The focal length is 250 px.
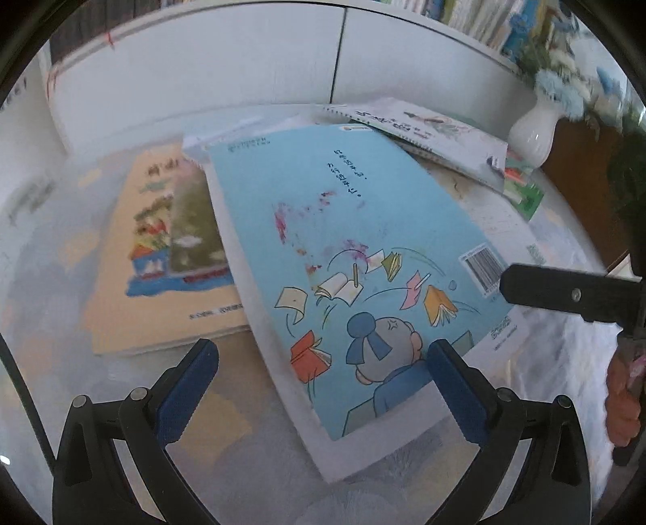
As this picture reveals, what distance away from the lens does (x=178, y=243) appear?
13.9 cm

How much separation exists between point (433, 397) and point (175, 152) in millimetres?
292

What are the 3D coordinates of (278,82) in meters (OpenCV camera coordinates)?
(-0.058, -0.262, 0.272)

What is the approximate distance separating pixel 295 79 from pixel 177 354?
355 mm

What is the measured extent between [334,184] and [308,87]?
0.808 ft

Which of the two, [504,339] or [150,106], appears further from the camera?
[150,106]

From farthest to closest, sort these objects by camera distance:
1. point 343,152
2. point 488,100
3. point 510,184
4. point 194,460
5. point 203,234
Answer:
point 488,100 > point 510,184 > point 343,152 > point 203,234 > point 194,460

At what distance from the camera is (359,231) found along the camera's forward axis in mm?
140

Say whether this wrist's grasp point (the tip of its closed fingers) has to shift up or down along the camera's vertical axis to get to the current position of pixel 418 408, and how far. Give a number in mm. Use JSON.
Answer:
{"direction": "down", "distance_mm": 40}

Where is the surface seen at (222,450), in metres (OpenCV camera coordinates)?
(-0.047, 0.087, 0.088)

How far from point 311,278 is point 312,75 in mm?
315

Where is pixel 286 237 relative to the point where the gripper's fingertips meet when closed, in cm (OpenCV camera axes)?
(-1.9, -5.2, 0.7)

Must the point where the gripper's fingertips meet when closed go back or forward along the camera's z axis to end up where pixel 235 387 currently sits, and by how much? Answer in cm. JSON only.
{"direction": "back", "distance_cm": 2.4}

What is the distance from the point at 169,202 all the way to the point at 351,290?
0.479 ft

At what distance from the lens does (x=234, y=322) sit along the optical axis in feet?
0.392

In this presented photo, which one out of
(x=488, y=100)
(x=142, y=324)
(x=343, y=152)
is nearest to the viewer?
(x=142, y=324)

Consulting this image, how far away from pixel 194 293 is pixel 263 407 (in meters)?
0.070

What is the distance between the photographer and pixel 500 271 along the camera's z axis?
13.5 cm

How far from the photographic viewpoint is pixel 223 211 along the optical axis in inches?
5.76

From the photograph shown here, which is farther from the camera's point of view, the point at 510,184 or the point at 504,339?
the point at 510,184

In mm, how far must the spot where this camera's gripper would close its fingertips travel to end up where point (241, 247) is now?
65

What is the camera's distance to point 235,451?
0.292ft

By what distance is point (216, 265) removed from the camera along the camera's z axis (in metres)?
0.134

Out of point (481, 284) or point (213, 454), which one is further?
point (481, 284)

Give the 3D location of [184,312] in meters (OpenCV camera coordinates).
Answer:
(-0.073, 0.023, 0.117)

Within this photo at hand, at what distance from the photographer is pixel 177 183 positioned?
0.555 feet

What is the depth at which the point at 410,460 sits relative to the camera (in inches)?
3.67
